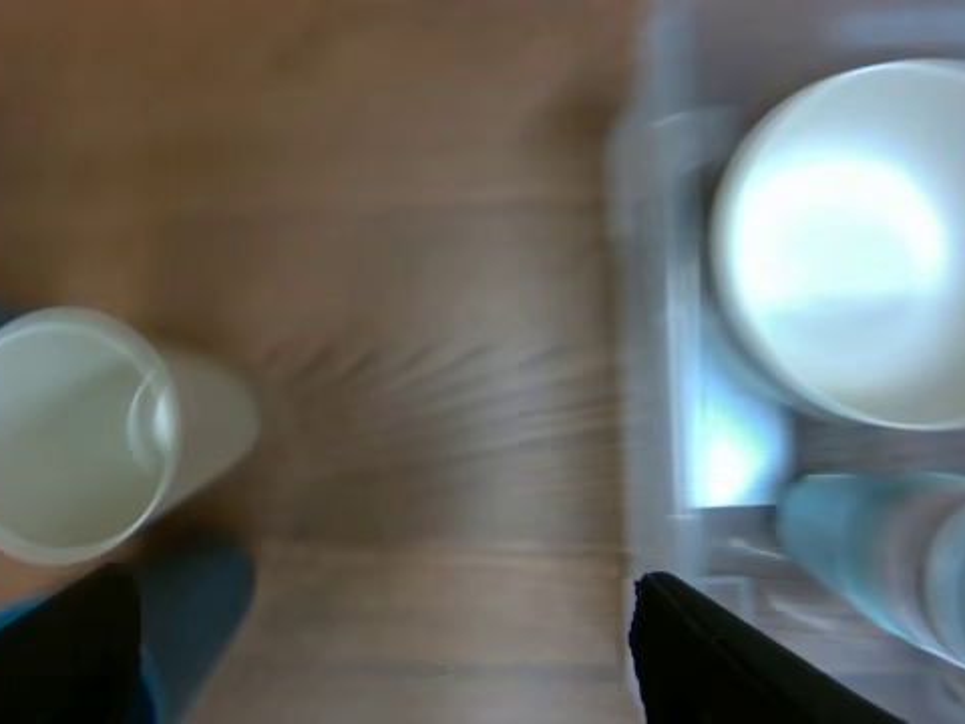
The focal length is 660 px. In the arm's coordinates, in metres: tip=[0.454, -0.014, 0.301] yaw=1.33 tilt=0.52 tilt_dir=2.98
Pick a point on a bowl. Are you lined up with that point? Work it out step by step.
Bowl: pixel (875, 208)
Where the gripper would land: (411, 450)
Gap right in the picture ~ 0.243 m
Gap up in the picture ~ 0.134 m
Picture right, in the arm's axes = (cos(yaw), sin(yaw)) = (cos(1.33), sin(1.33)) = (0.238, 0.971)
Picture up, in the arm's axes = (-sin(yaw), cos(yaw)) = (-0.971, 0.238)
Move = gap right * picture right + gap up * picture up = 0.243 * (0.238, 0.971) + 0.134 * (-0.971, 0.238) = (-0.072, 0.268) m
Target = tip + move = (0.454, -0.014) + (-0.072, 0.268) = (0.382, 0.254) m
Length of the move = sqrt((-0.072)**2 + 0.268**2) = 0.278 m
Lined up (within 0.02 m)? 0.278 >= 0.02, so no
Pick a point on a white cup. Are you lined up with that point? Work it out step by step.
White cup: pixel (97, 423)
Where the gripper would land: (411, 450)
Gap right in the picture ~ -0.173 m
Gap up in the picture ~ 0.015 m
Picture right, in the arm's axes = (cos(yaw), sin(yaw)) = (cos(1.33), sin(1.33)) = (0.238, 0.971)
Picture up, in the arm's axes = (-sin(yaw), cos(yaw)) = (-0.971, 0.238)
Move = gap right * picture right + gap up * picture up = -0.173 * (0.238, 0.971) + 0.015 * (-0.971, 0.238) = (-0.056, -0.164) m
Target = tip + move = (0.454, -0.014) + (-0.056, -0.164) = (0.398, -0.178) m
Length of the move = sqrt((-0.056)**2 + (-0.164)**2) = 0.173 m
Lined up (within 0.02 m)? 0.173 >= 0.02, so no
